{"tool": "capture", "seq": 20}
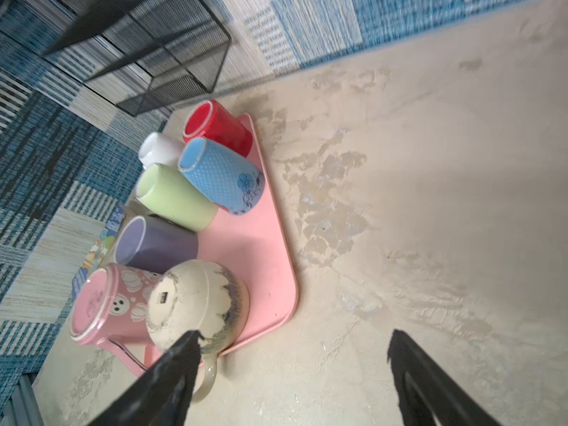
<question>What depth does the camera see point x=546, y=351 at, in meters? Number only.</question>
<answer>0.157</answer>
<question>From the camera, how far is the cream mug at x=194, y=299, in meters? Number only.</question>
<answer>0.250</answer>
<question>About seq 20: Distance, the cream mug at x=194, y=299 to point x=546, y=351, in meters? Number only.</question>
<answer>0.288</answer>
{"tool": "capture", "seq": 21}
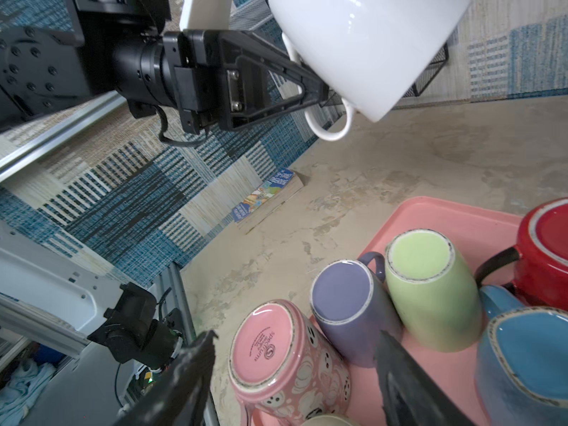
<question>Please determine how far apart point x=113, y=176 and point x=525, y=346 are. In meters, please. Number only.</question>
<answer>0.767</answer>
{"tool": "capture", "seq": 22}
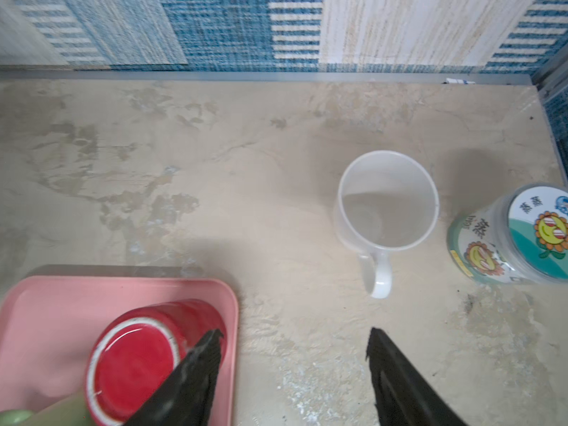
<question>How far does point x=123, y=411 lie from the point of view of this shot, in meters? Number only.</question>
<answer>0.182</answer>
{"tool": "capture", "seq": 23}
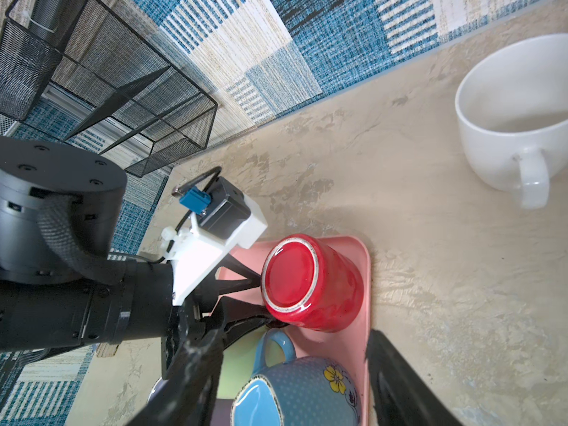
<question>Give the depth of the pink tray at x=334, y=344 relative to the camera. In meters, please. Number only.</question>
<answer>0.270</answer>
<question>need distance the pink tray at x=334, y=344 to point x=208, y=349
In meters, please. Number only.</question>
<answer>0.226</answer>
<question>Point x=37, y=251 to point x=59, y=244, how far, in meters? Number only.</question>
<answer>0.011</answer>
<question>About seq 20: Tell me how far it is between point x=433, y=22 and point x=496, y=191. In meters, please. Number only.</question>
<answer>0.275</answer>
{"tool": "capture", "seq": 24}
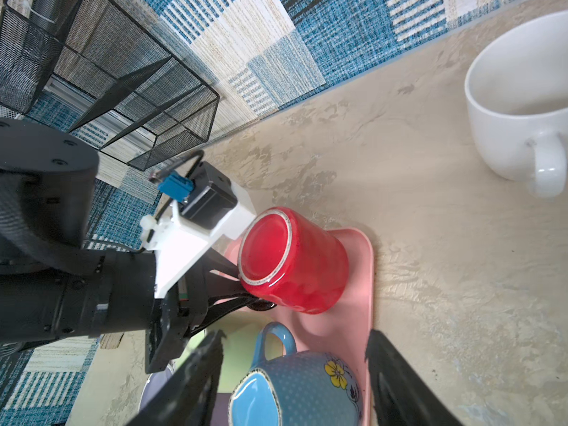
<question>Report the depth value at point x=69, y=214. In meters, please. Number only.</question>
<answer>0.138</answer>
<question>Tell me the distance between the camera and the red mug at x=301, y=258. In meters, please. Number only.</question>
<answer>0.208</answer>
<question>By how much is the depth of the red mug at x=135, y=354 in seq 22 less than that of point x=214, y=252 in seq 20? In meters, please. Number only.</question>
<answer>0.196</answer>
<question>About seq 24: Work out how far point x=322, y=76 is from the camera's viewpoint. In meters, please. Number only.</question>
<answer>0.472</answer>
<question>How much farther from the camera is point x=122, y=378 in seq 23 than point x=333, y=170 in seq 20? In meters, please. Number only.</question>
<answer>0.191</answer>
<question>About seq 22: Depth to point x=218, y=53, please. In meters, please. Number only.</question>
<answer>0.373</answer>
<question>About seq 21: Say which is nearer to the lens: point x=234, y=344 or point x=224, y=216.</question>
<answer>point x=234, y=344</answer>
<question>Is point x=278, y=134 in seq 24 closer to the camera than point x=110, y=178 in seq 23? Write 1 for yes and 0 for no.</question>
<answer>0</answer>
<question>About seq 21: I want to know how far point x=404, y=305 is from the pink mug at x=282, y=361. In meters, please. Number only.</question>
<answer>0.122</answer>
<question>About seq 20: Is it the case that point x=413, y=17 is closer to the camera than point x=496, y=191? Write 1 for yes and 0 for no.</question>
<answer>0</answer>
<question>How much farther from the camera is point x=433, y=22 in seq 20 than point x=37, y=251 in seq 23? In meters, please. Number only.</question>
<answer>0.202</answer>
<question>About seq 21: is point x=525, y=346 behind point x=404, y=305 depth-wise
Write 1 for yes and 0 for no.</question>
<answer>0</answer>
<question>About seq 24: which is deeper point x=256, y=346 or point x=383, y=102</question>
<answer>point x=383, y=102</answer>
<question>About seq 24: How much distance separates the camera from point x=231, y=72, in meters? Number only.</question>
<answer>0.520</answer>
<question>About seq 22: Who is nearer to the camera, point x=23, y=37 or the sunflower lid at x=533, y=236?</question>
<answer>sunflower lid at x=533, y=236</answer>
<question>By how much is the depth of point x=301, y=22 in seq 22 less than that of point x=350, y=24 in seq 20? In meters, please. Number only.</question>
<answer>0.058</answer>
